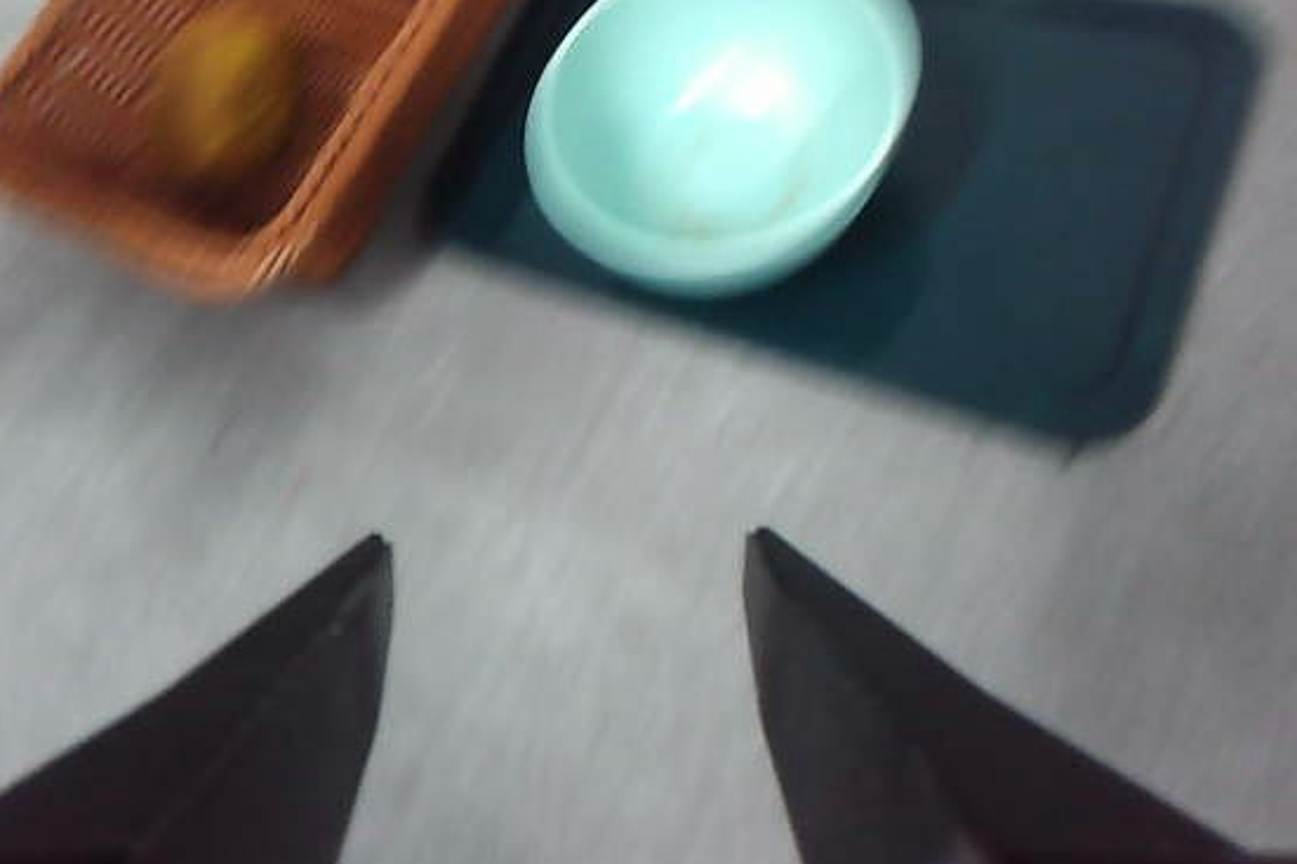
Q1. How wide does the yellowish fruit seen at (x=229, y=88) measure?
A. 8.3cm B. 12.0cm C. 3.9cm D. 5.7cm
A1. D. 5.7cm

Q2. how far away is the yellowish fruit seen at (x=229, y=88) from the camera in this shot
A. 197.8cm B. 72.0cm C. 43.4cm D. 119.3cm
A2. C. 43.4cm

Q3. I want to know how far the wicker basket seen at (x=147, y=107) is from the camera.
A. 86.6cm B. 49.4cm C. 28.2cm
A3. B. 49.4cm

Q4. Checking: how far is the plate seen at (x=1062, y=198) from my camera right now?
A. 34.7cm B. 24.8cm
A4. A. 34.7cm

